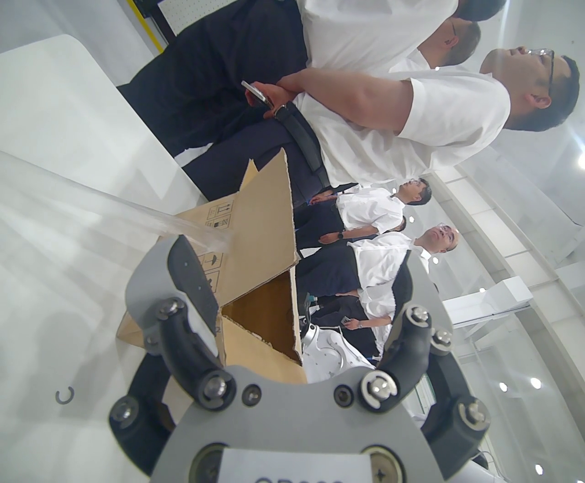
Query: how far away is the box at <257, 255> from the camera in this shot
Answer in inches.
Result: The depth is 10.1 in.
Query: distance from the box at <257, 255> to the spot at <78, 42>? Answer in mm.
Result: It's about 479 mm.
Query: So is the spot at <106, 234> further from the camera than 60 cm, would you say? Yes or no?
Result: no
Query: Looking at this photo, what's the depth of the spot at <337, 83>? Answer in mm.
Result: About 529 mm.
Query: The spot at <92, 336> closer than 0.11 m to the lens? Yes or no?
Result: no
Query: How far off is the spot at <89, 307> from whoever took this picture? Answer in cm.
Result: About 25.9 cm from the camera.
